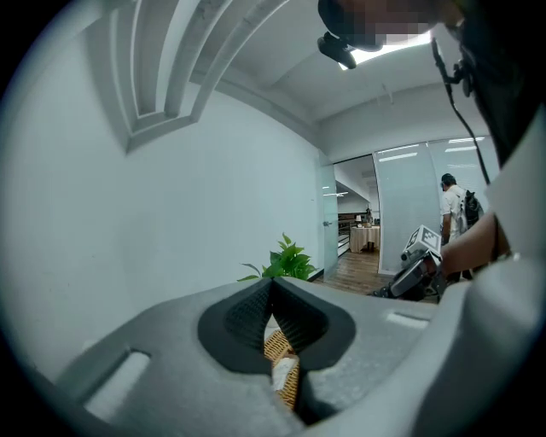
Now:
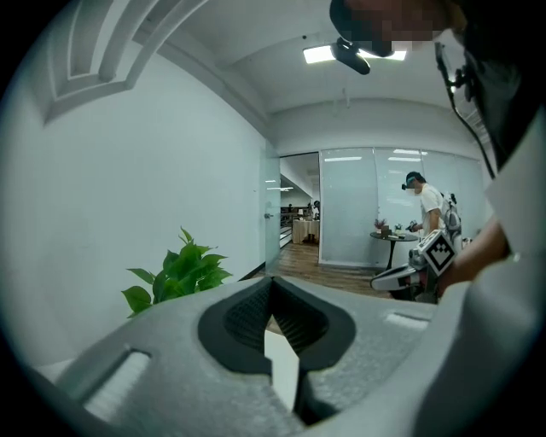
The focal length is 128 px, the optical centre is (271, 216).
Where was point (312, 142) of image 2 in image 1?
[363, 145]
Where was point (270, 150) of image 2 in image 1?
[323, 158]
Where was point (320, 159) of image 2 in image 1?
[374, 160]
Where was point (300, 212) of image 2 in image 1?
[358, 218]
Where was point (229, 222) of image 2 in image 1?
[291, 230]
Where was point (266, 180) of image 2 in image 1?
[322, 188]
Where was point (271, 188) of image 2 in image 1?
[326, 194]
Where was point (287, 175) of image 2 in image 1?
[342, 180]
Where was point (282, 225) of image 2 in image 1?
[340, 233]
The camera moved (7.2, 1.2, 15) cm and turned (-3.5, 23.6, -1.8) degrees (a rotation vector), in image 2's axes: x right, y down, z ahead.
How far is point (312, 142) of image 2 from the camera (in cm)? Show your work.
Match in image 1: (363, 145)
Lens distortion: too large to triangulate
Estimated depth ≈ 247.5 cm
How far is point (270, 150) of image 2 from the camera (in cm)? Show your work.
Match in image 1: (323, 158)
Lens distortion: small
Without the rotation = (323, 158) rotated by (3.5, -23.6, 1.8) degrees = (270, 154)
Disparity in y = 154 - 150 = 4 px, too small to triangulate
Estimated depth ≈ 244.8 cm
